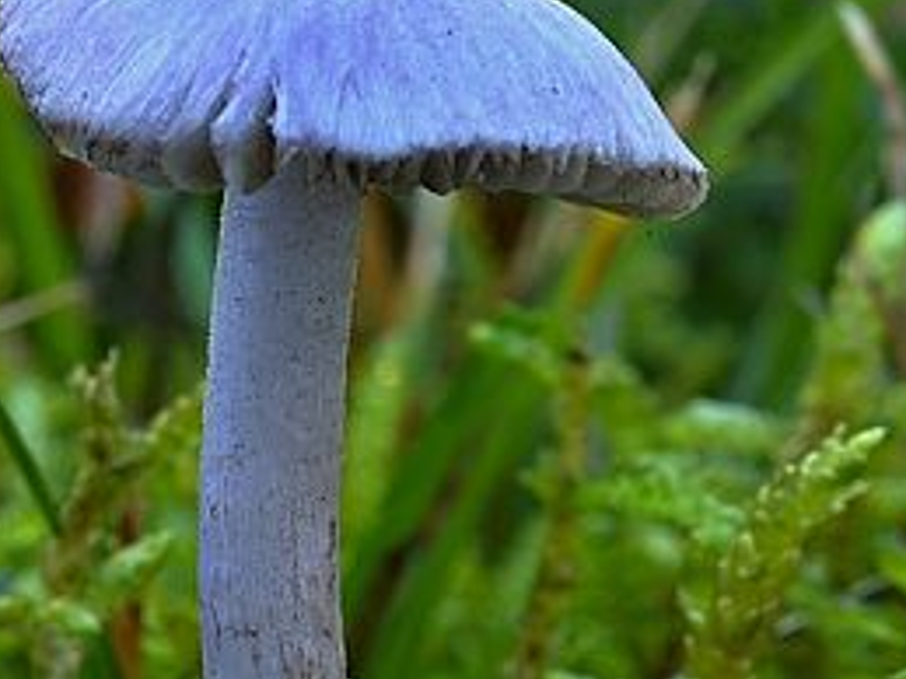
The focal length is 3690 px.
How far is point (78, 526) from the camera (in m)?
0.16
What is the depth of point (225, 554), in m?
0.13
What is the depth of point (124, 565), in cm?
15.4
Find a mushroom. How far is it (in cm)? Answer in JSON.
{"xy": [292, 155], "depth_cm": 11.5}
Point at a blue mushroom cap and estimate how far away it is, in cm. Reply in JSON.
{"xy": [334, 64], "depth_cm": 11.7}
